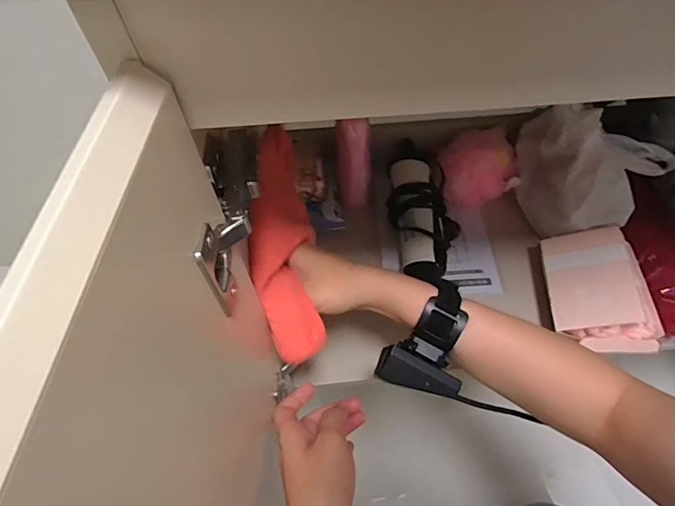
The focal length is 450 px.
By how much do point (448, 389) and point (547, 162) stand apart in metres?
0.331

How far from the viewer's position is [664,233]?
21.79 inches

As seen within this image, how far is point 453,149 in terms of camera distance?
584 mm

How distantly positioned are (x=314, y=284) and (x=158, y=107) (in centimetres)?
22.3

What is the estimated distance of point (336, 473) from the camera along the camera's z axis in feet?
0.975

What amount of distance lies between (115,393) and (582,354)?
34.5 centimetres

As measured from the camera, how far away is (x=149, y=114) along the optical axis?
16.6cm

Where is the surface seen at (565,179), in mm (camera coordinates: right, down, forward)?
(274, -88, 528)

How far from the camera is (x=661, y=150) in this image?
0.519 m

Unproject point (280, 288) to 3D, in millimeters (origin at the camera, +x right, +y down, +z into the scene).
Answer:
(-43, 27, 353)

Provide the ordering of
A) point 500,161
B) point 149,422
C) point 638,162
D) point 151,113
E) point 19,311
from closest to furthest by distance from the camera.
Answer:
point 19,311, point 151,113, point 149,422, point 638,162, point 500,161

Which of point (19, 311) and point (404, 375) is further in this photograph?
point (404, 375)

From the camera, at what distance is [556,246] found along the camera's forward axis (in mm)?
527

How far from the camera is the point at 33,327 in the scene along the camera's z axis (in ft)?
0.402

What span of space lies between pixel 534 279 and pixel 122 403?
46.7cm

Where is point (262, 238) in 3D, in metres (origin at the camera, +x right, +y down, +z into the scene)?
(-0.057, -0.011, 0.353)

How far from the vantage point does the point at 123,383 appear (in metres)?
0.321

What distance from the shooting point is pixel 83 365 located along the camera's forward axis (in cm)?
29.9

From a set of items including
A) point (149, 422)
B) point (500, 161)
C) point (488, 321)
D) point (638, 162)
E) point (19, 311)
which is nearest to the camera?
point (19, 311)

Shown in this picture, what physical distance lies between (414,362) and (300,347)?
99mm

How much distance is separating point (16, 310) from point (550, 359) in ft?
1.140

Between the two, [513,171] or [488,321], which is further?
[513,171]
